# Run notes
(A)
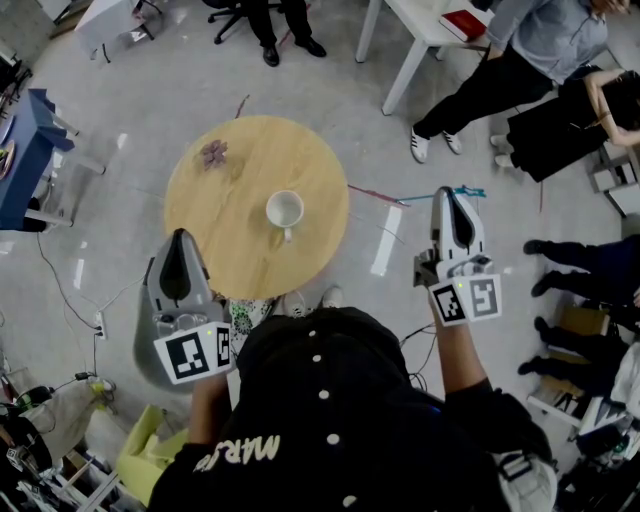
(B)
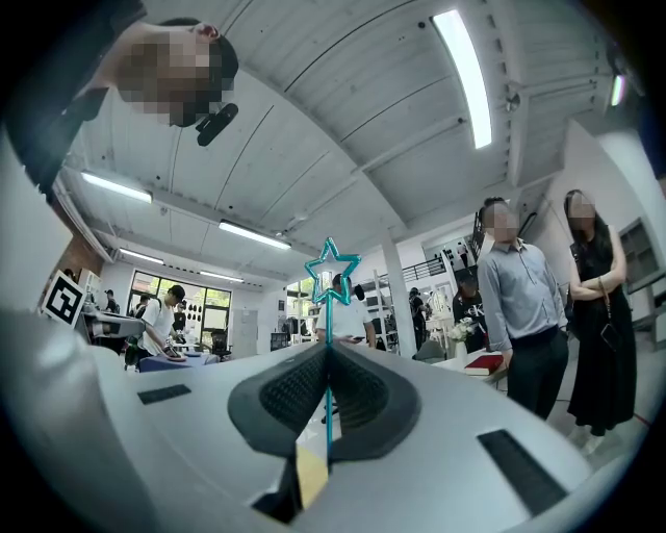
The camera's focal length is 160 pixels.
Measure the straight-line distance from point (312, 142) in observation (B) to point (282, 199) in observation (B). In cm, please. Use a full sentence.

The Euclidean distance from point (312, 142) in observation (B) to point (282, 199) in observation (B) measures 96 cm.

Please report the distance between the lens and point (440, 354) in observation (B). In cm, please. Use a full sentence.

Point (440, 354) in observation (B) has a depth from the camera of 189 cm.

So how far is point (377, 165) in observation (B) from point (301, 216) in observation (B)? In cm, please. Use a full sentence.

The vector from point (377, 165) in observation (B) to point (301, 216) in observation (B) has a length of 116 cm.

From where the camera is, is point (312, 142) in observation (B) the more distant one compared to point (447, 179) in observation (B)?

nope

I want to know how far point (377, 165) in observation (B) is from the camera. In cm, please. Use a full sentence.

Point (377, 165) in observation (B) appears at a camera distance of 169 cm.

